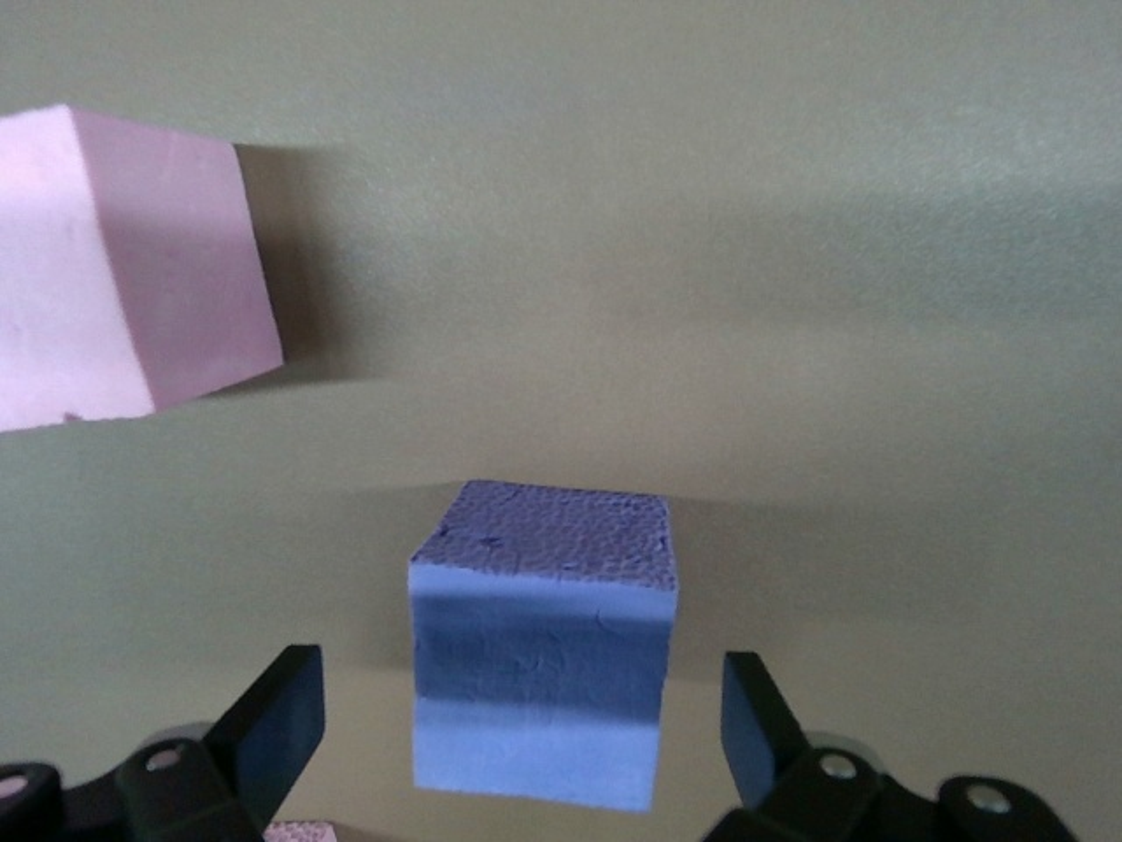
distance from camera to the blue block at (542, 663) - 16 cm
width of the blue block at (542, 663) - 6 cm
